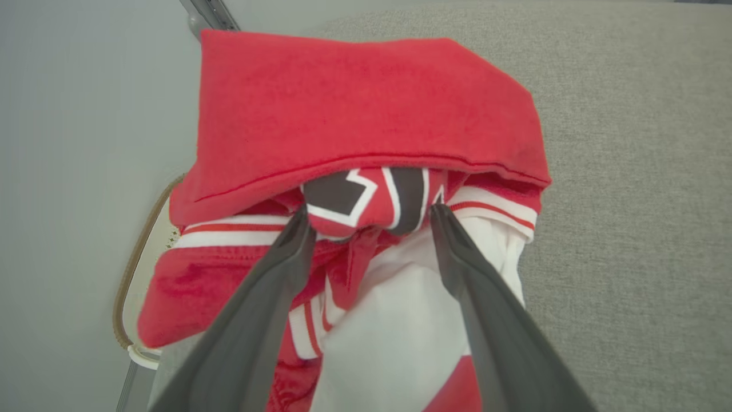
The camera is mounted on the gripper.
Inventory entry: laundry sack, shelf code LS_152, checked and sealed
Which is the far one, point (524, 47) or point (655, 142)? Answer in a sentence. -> The more distant is point (524, 47).
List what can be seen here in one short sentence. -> There is a bundle of red and white fabric with striped bands, two dark gripper fingers, a grey textured surface and part of a pale object with a tan rim.
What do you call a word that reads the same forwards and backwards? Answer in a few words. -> A palindrome
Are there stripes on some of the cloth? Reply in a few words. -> Yes, on the bands.
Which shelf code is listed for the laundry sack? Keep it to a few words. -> LS_152
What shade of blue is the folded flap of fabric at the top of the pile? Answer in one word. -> Red
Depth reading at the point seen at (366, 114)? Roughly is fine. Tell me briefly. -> About 4 inches from the camera.
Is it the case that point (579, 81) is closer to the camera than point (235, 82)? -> No.
